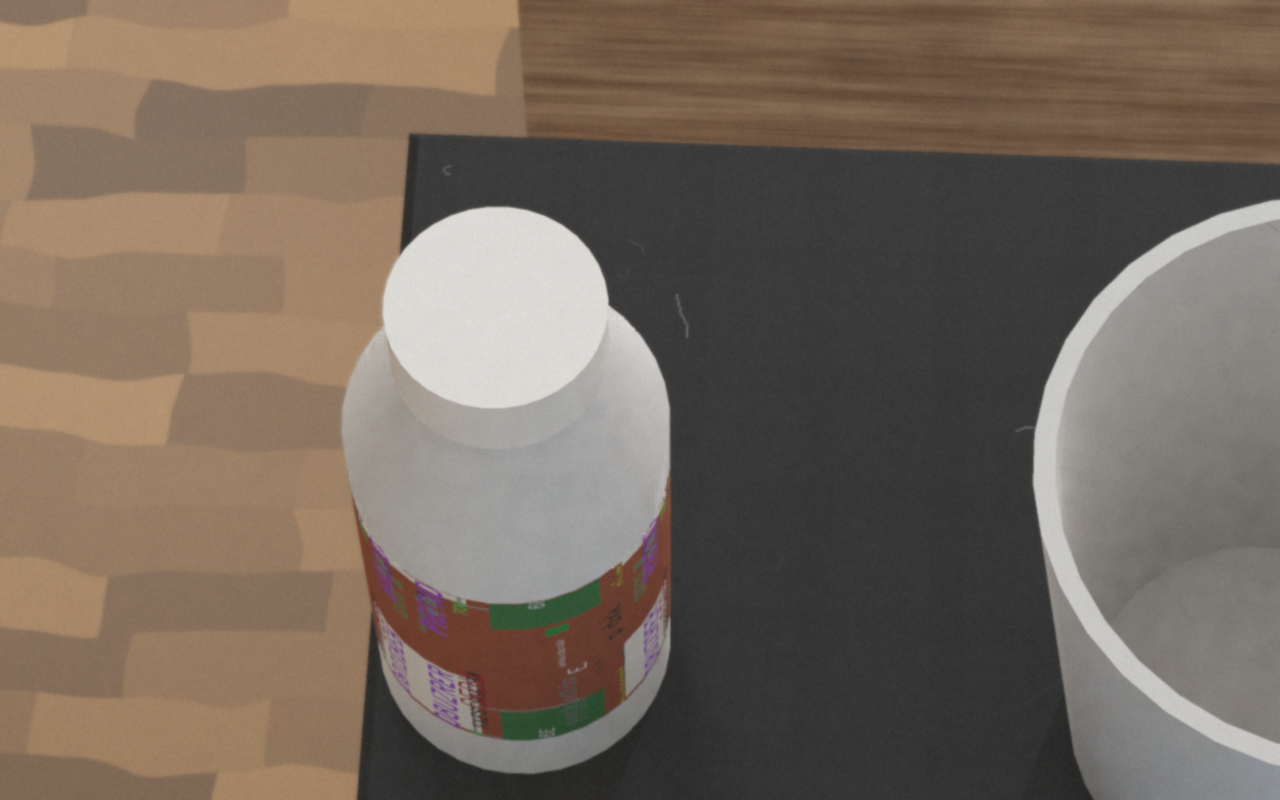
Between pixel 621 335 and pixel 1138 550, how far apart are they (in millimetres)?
110

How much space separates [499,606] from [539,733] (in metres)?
0.052

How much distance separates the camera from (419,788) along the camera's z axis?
62.9 cm

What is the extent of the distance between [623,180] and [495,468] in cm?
14.0

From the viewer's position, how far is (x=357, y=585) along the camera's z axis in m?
1.533

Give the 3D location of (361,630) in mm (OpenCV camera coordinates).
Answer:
(-106, 88, 1525)

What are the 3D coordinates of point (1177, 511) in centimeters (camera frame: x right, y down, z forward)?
(8.4, 1.7, 62.5)

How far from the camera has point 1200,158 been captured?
120.6cm

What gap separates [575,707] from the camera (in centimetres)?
60.8

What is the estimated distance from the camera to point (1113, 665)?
1.768 ft

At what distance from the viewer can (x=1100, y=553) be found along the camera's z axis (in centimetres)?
61.1

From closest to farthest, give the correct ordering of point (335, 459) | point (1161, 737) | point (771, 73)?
point (1161, 737) → point (771, 73) → point (335, 459)

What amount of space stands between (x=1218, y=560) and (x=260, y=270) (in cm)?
98.5

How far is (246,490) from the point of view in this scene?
155.0cm

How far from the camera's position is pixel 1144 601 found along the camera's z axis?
63.7cm

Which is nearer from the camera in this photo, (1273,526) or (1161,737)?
(1161,737)

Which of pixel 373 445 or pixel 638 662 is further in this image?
pixel 638 662
